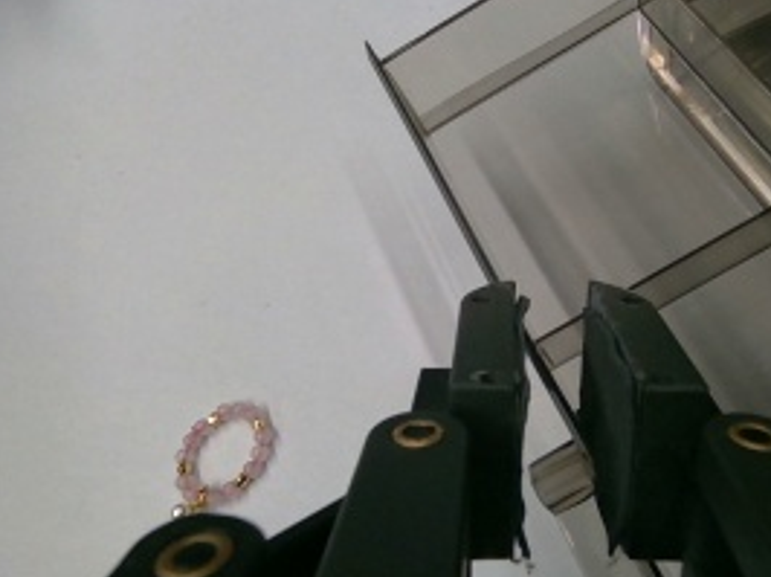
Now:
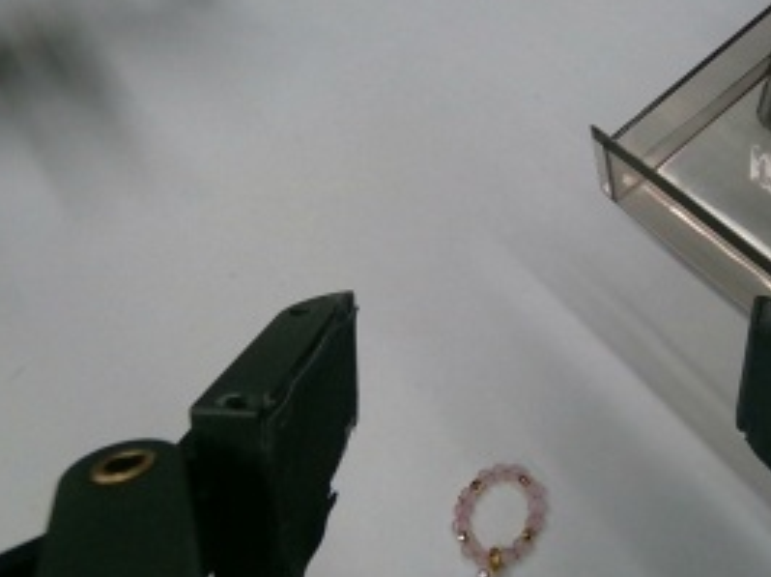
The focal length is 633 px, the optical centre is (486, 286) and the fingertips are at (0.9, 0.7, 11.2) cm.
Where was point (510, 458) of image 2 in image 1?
[255, 395]
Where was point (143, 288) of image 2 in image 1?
[3, 155]
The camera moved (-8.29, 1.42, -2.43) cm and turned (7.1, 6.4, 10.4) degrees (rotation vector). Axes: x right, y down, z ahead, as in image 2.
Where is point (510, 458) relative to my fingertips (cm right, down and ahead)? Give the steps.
Same point in image 1: (255, 395)
Lens distortion: small
Without the rotation = (255, 395) rotated by (-7.1, -6.4, -10.4) degrees = (195, 536)
Disparity in x = 195 − 510 = -315 px
Pixels from centre = 195 − 486 = -291 px
Depth = (focal length × move right − pixels from centre × move ahead) / disparity = (633 × (-8.29) − (-291) × (-2.43)) / (-315) = (-5247.57 − 707.13) / (-315) = -5954.7 / (-315) = 18.9 cm
Right of the camera = (x − centre x) × depth / focal length = (510 − 486) × 18.9 / 633 = 0.7 cm
Down from the camera = (y − centre y) × depth / focal length = (458 − 286) × 18.9 / 633 = 5.1 cm
Offset = (right, down, depth) − fingertips = (0.7, 5.1, 18.9) − (0.9, 0.7, 11.2) = (-0.2, 4.4, 7.7) cm
Between the fingers? no
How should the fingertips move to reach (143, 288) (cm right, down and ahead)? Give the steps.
Same point in image 1: (3, 155)
Lens distortion: small
Without the rotation = (3, 155) rotated by (-7.1, -6.4, -10.4) degrees = (-124, 329)
Disparity in x = -124 − 143 = -267 px
Pixels from centre = -124 − 486 = -610 px
Depth = (focal length × move right − pixels from centre × move ahead) / disparity = (633 × (-8.29) − (-610) × (-2.43)) / (-267) = (-5247.57 − 1482.3) / (-267) = -6729.87 / (-267) = 25.2 cm
Right of the camera = (x − centre x) × depth / focal length = (143 − 486) × 25.2 / 633 = -13.7 cm
Down from the camera = (y − centre y) × depth / focal length = (288 − 286) × 25.2 / 633 = 0.1 cm
Offset = (right, down, depth) − fingertips = (-13.7, 0.1, 25.2) − (0.9, 0.7, 11.2) = (-14.6, -0.6, 14.0) cm
Between the fingers? no
